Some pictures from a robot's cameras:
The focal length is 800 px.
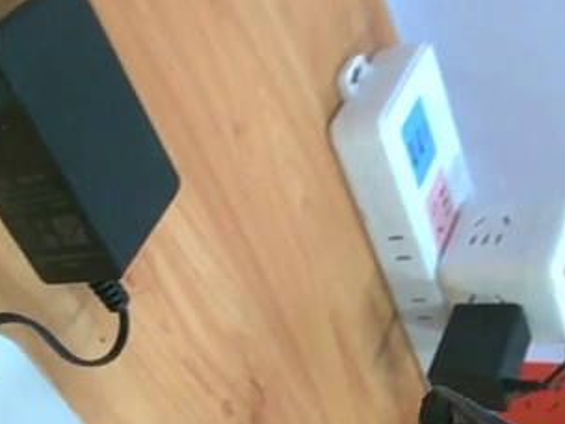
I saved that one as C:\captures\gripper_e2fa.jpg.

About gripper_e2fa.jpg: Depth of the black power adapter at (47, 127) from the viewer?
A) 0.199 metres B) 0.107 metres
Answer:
A)
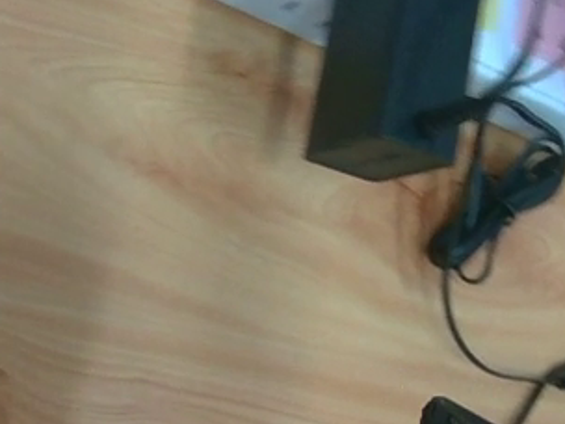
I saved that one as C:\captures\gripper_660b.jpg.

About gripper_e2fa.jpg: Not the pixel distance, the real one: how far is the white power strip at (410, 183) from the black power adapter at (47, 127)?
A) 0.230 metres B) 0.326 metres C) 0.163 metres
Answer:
A)
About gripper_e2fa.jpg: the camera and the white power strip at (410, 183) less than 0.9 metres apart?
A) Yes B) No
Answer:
A)
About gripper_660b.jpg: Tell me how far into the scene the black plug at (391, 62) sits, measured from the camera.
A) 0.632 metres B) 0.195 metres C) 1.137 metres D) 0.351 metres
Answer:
B)
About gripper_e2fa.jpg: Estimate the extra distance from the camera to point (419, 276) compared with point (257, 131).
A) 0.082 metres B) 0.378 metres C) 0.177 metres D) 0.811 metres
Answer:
A)
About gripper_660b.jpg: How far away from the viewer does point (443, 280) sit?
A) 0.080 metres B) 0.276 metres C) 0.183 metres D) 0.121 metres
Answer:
B)
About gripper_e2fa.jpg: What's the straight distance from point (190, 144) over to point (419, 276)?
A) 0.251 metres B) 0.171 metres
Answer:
B)
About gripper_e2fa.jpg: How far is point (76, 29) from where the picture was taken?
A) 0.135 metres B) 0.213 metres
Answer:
B)
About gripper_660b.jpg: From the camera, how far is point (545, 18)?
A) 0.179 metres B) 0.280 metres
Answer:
B)
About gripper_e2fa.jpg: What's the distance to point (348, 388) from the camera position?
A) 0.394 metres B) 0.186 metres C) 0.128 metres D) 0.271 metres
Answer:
A)
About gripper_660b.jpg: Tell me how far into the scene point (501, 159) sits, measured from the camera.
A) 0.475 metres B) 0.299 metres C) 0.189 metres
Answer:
B)
